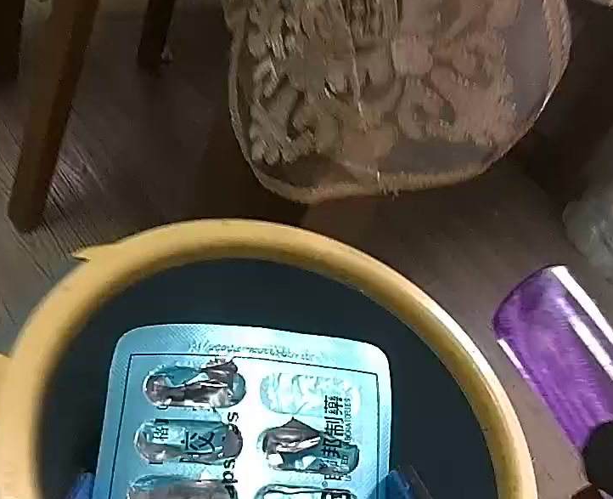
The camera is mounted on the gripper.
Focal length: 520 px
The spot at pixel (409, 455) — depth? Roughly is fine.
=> approx. 0.31m
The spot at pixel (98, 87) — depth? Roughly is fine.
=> approx. 0.85m
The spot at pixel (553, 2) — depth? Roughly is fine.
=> approx. 0.21m
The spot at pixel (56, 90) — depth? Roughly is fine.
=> approx. 0.45m
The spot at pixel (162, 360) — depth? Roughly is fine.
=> approx. 0.12m
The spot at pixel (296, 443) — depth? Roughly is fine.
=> approx. 0.11m
